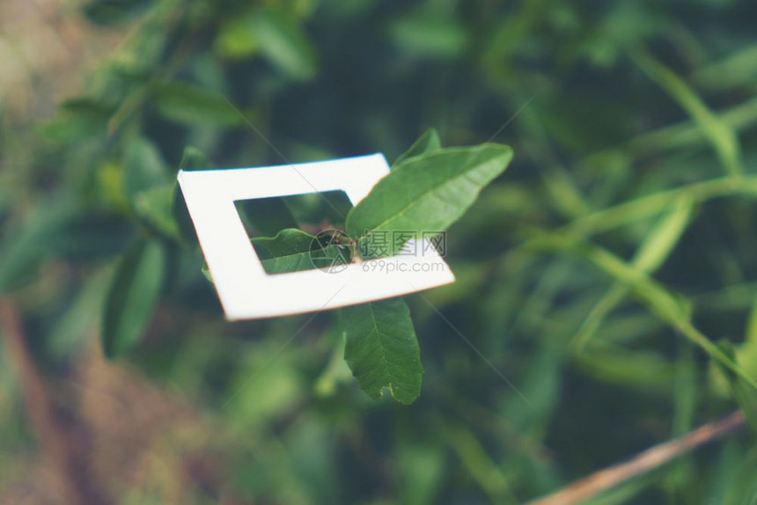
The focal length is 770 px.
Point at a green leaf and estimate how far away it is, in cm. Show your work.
Pixel: (428, 193)
Opposite edges: (347, 231), (510, 149)
Span in pixels = √((510 − 347)² + (231 − 149)²) = 182 px
True span ≈ 4.8 cm
Distance = focal length × true span / span in pixels = 770 × 4.8 / 182 = 20.3 cm
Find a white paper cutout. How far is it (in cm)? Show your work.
Pixel: (294, 286)
Opposite edges: (191, 215), (452, 281)
Span in pixels = √((452 − 191)² + (281 − 215)²) = 269 px
True span ≈ 6.8 cm
Distance = focal length × true span / span in pixels = 770 × 6.8 / 269 = 19.5 cm
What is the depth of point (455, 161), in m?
0.201
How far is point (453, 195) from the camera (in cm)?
20.3
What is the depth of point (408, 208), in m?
0.205
